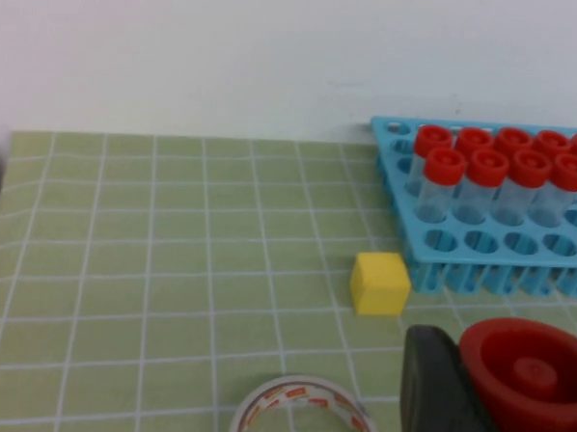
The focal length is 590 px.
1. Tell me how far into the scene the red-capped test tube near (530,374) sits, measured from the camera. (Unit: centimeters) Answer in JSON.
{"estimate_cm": 10.7}
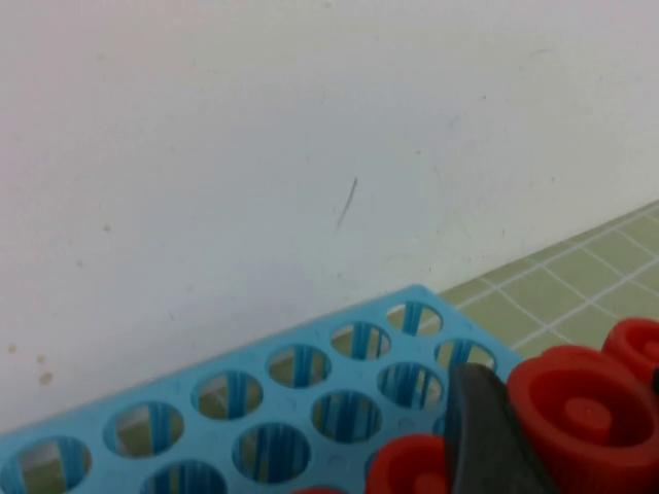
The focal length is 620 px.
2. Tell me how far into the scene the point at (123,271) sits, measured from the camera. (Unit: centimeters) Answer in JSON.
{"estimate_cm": 24.6}
